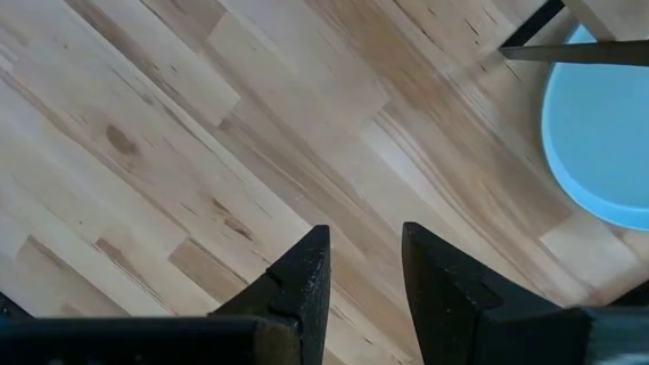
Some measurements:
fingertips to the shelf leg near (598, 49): right 89 mm / up 52 mm / forward 50 mm
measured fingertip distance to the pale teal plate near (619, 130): 259 mm
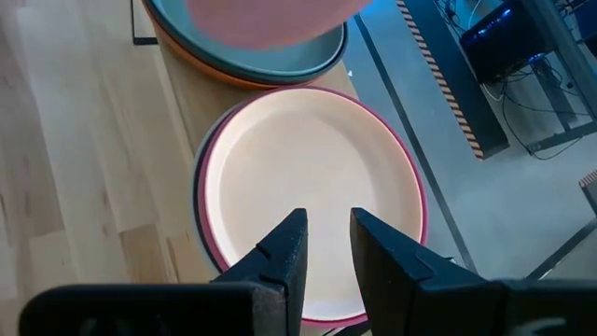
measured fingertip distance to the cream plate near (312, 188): 152 mm
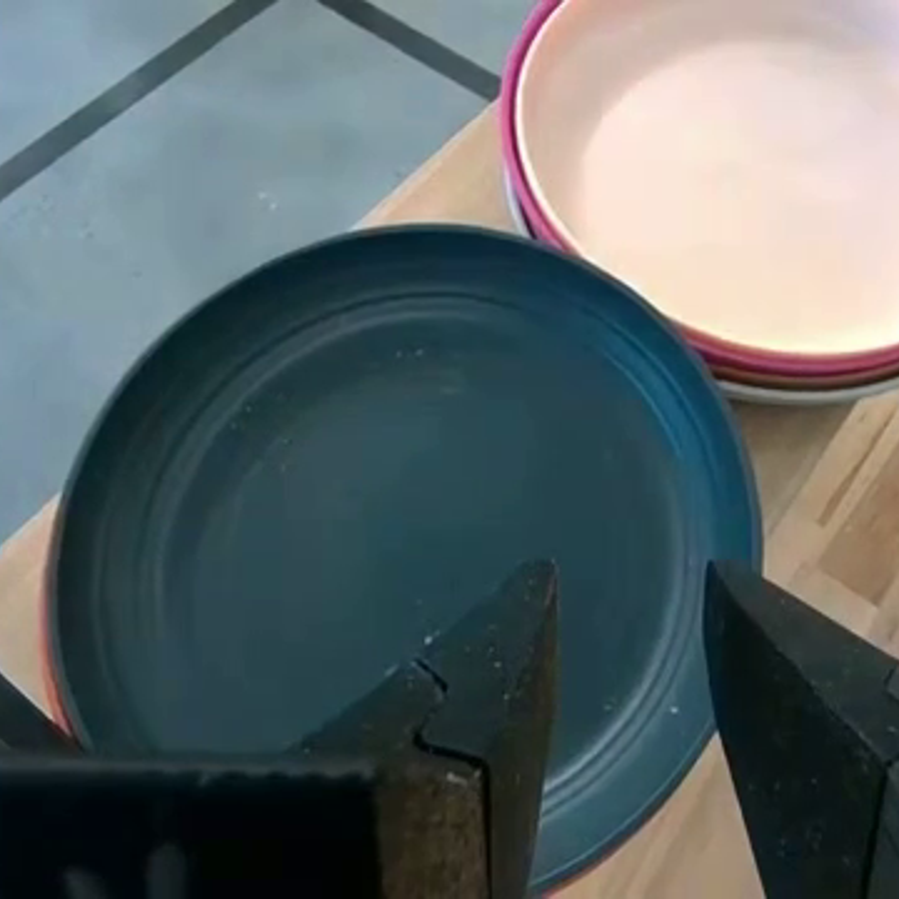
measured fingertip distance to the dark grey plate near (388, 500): 152 mm
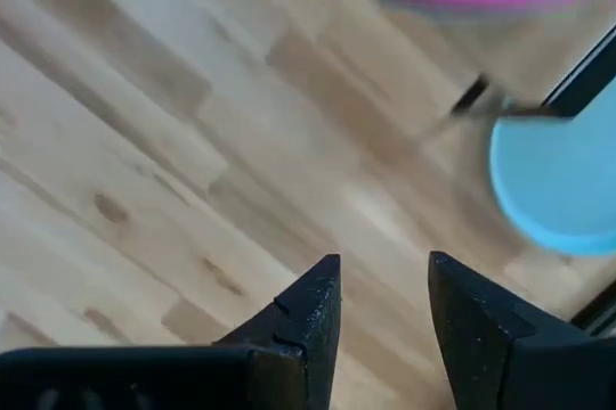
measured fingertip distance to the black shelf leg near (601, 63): 115 mm
